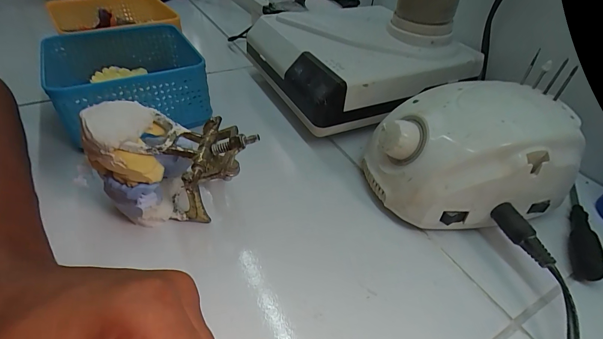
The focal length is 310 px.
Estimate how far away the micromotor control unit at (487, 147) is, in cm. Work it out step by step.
Edges: (361, 159), (584, 149)
True size ≈ 17.1 cm
Size in pixels = √((584 - 361)² + (159 - 149)²) = 223 px
Depth = focal length · true size / size in pixels = 310 · 17.1 / 223 = 23.8 cm
